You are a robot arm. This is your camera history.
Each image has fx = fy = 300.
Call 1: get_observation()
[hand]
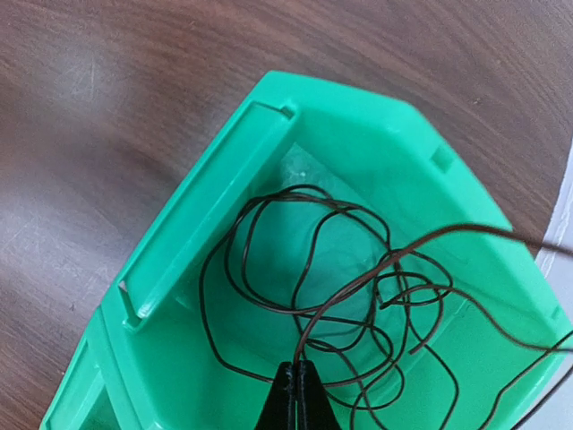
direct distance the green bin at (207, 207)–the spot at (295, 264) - 60 mm
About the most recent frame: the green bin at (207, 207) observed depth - 101 mm
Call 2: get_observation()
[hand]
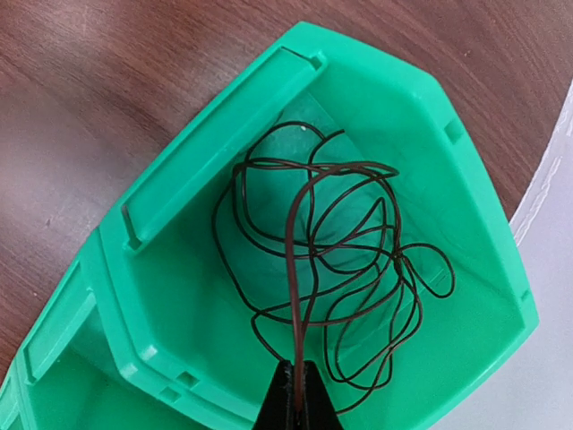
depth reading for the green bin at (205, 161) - 101 mm
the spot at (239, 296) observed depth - 155 mm
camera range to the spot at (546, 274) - 190 mm
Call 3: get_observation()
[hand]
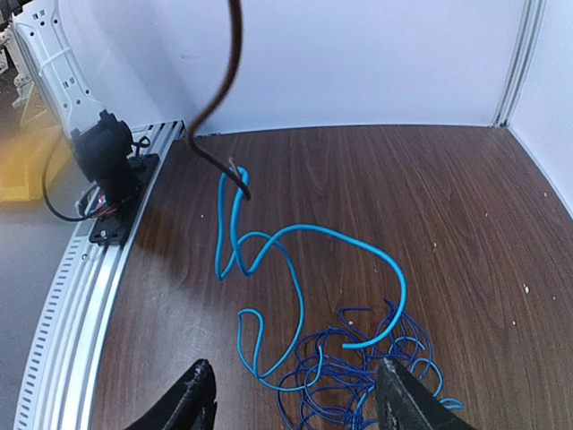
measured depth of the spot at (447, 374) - 252 mm
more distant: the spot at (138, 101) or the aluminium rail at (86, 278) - The spot at (138, 101)
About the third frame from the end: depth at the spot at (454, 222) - 87 mm
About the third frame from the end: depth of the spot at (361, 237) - 148 mm
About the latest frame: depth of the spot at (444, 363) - 260 mm
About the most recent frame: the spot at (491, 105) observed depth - 551 mm
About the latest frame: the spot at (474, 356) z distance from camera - 259 mm
